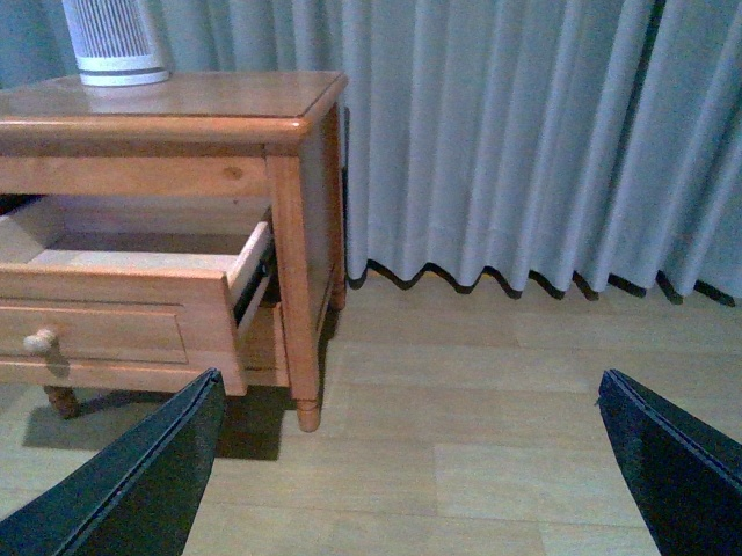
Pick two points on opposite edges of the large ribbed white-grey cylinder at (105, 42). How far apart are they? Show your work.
Actual size ≈ 11.7 cm
Edges: (73, 50), (156, 30)
Apparent size = sqrt((156 - 73)^2 + (50 - 30)^2) = 85 px
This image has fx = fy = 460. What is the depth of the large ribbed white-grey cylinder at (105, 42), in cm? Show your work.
Distance from the camera = focal length * actual size / apparent size = 460 * 11.7 / 85 = 63.3 cm
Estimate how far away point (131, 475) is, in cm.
6.8
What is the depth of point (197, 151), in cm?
48.8
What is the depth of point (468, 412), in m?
0.807
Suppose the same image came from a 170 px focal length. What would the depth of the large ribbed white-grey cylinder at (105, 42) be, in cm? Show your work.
Distance from the camera = focal length * actual size / apparent size = 170 * 11.7 / 85 = 23.4 cm
